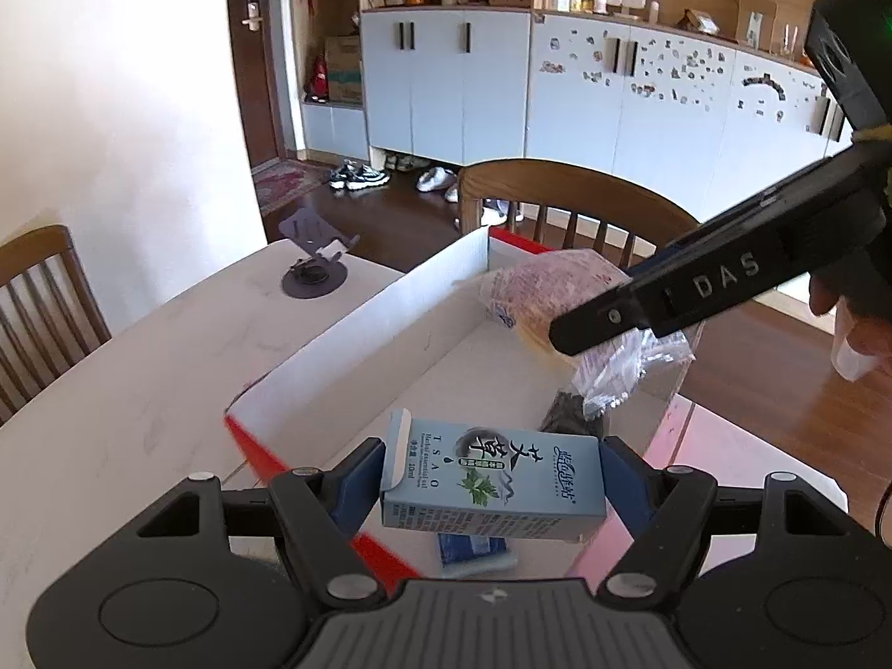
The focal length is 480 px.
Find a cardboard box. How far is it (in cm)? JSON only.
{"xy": [339, 50], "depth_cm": 222.1}
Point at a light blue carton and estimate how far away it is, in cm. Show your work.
Pixel: (449, 478)
Opposite edges: (384, 466), (603, 492)
Apparent size = √((603 - 384)² + (492 - 466)²) = 221 px
Actual size ≈ 6.2 cm
Depth = focal length × actual size / apparent size = 480 × 6.2 / 221 = 13.5 cm
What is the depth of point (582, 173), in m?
0.734
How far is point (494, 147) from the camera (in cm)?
211.5
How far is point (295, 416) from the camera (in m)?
0.308
